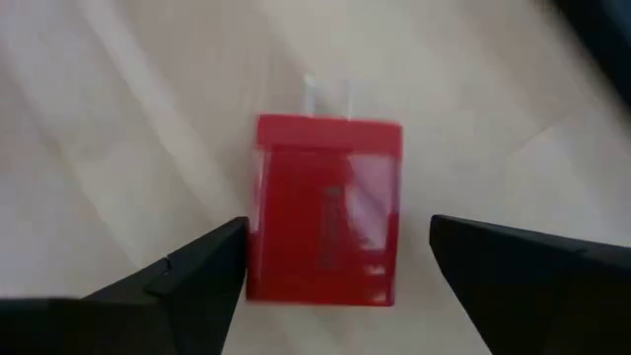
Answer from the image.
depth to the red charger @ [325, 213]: 9 cm
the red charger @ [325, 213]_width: 4 cm
